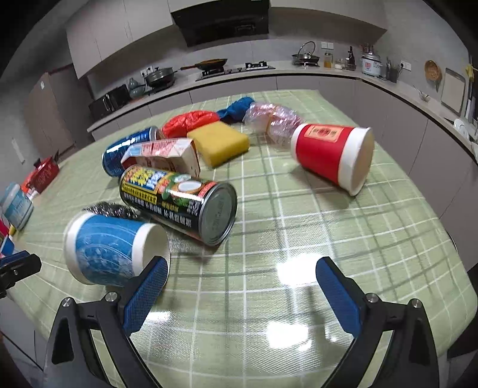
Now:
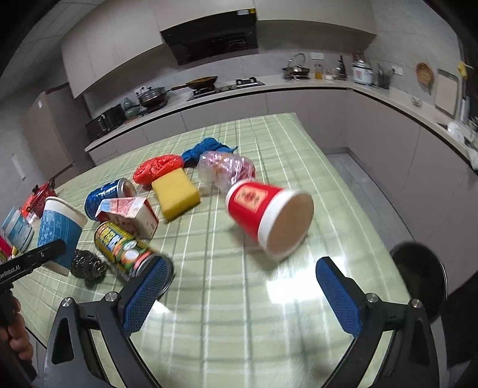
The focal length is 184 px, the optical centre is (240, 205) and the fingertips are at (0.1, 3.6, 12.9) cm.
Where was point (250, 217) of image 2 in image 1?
[328, 150]
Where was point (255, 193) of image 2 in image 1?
[330, 129]
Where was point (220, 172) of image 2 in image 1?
[274, 120]
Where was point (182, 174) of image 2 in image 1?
[224, 125]
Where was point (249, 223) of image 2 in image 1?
[322, 158]
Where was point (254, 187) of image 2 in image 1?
[325, 126]
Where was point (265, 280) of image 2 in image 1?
[343, 217]
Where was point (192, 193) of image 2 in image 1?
[241, 138]
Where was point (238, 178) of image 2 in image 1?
[294, 125]
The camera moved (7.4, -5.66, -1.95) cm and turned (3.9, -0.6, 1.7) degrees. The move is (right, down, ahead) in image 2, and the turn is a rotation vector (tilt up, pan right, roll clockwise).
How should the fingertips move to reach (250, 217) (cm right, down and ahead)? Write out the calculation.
Match in image 1: (328, 150)
Lens distortion: too large to triangulate
Estimated depth ~ 17.4 cm
Right of the camera = (x - centre x) * depth / focal length = (250 - 240) * 17.4 / 184 = 0.9 cm
Down from the camera = (y - centre y) * depth / focal length = (217 - 205) * 17.4 / 184 = 1.1 cm
Offset = (right, down, depth) - fingertips = (0.9, 1.1, 17.4) - (0.1, 3.6, 12.9) = (0.8, -2.5, 4.5) cm
Would closing now pinch that exact spot? no
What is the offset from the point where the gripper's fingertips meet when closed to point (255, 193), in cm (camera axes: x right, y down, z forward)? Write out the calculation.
Match in image 1: (330, 129)
Lens distortion: too large to triangulate
Estimated depth ~ 18.1 cm
Right of the camera = (x - centre x) * depth / focal length = (255 - 240) * 18.1 / 184 = 1.5 cm
Down from the camera = (y - centre y) * depth / focal length = (193 - 205) * 18.1 / 184 = -1.2 cm
Offset = (right, down, depth) - fingertips = (1.5, -1.2, 18.1) - (0.1, 3.6, 12.9) = (1.4, -4.8, 5.2) cm
Would closing now pinch that exact spot? no
